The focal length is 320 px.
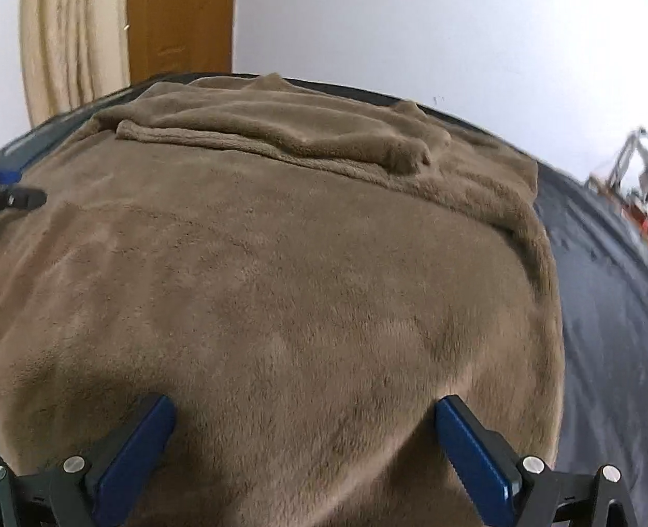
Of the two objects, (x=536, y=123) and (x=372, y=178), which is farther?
(x=536, y=123)

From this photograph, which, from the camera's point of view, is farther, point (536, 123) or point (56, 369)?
point (536, 123)

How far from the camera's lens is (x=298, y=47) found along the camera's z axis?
152.9cm

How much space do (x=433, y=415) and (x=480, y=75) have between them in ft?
5.635

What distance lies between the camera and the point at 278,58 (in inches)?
63.27

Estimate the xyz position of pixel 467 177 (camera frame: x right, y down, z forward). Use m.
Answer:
(0.117, -0.072, 0.237)

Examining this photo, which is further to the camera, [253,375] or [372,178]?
[372,178]

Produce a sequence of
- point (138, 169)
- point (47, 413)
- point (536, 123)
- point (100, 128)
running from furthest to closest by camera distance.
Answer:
point (536, 123) > point (100, 128) > point (138, 169) > point (47, 413)

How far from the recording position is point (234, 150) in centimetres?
24.5

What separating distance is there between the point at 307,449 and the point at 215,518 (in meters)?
0.040

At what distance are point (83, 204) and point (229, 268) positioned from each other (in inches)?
5.37

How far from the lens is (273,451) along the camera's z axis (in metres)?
0.092

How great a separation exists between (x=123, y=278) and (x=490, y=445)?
172 millimetres

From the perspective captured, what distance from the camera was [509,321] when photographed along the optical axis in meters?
0.147

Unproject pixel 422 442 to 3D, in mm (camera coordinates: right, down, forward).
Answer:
(38, 66, 102)

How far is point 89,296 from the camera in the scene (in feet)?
0.415

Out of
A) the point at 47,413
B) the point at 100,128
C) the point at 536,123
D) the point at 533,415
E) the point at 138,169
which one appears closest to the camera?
the point at 47,413

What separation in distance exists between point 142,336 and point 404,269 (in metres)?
0.132

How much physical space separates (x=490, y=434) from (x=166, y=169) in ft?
0.840

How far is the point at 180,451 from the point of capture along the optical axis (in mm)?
88

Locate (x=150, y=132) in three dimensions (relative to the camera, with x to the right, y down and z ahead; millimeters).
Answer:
(-162, -132, 256)

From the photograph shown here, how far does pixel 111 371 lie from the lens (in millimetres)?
103

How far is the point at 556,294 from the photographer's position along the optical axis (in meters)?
0.163
